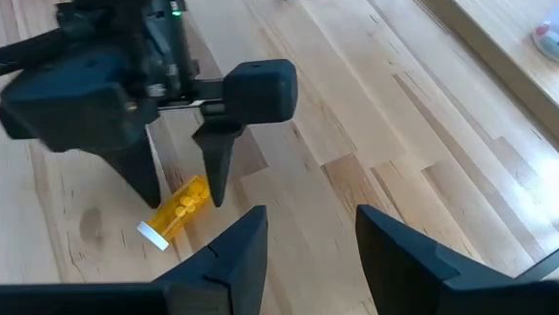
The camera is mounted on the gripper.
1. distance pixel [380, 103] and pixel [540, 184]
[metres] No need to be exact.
Approximately 0.18 meters.
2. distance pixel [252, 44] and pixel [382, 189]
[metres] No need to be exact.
Approximately 0.21 meters.
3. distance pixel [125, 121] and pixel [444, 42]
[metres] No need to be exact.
Approximately 0.39 meters.
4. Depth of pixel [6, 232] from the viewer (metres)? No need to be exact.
Approximately 0.24 meters.
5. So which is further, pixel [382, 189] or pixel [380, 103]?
Pixel [380, 103].
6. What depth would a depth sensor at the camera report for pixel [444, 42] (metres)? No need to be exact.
Approximately 0.39 meters.
